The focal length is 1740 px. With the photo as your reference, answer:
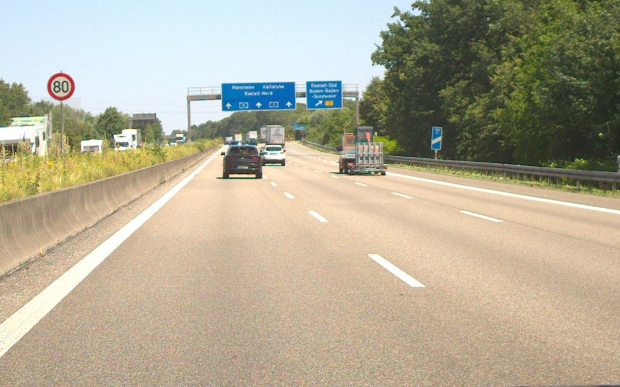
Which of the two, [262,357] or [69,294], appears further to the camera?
[69,294]

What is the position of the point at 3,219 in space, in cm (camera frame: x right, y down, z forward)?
(-370, 32, 2094)

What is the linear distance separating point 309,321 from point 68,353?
11.4 feet

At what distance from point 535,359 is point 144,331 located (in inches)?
145

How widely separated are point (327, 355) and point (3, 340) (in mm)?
2751

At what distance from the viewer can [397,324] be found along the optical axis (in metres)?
15.9

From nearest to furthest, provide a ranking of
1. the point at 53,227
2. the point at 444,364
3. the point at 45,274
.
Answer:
the point at 444,364 < the point at 45,274 < the point at 53,227

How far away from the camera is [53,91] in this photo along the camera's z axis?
45582 mm

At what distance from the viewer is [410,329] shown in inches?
609

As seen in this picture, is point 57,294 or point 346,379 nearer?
point 346,379

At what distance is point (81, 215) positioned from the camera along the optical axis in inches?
1220

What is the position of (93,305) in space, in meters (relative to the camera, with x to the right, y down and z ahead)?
(-2.20, 1.13, 17.65)

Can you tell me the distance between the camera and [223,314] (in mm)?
16977

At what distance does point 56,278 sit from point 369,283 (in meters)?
3.77

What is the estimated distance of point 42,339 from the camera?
14.4 metres

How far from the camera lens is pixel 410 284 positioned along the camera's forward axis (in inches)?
808

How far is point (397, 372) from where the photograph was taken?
12.4 m

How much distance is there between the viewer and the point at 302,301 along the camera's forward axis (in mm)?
18316

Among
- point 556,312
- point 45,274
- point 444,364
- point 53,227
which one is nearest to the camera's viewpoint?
point 444,364

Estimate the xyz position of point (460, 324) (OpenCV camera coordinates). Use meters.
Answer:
(1.36, 1.18, 15.93)

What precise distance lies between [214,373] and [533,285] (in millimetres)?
8821

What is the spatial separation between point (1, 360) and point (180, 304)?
5.12 meters

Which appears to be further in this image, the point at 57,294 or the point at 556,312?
the point at 57,294
